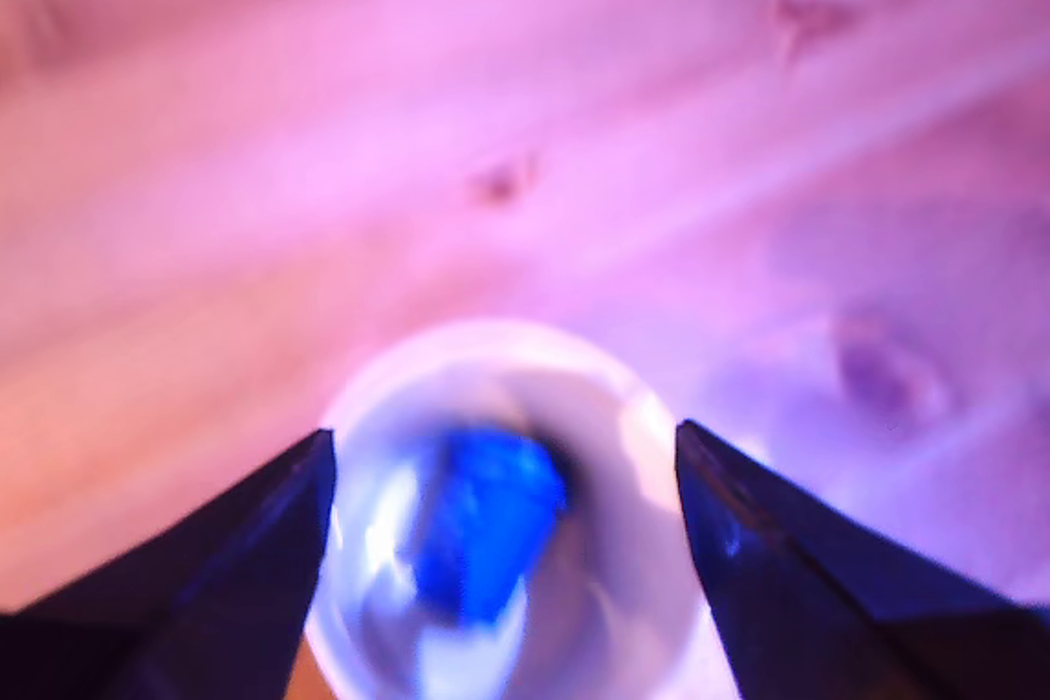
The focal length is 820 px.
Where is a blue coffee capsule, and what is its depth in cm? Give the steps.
Location: (490, 525)
Opposite edges: (466, 626), (515, 434)
Span in pixels = √((515 − 466)² + (626 − 434)²) = 198 px
Physical span ≈ 4.7 cm
Depth = focal length × physical span / span in pixels = 820 × 4.7 / 198 = 19.5 cm
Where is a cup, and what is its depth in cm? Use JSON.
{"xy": [501, 345], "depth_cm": 17.7}
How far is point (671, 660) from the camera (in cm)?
15.8
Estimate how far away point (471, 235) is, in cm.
27.5
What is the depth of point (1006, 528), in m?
0.251
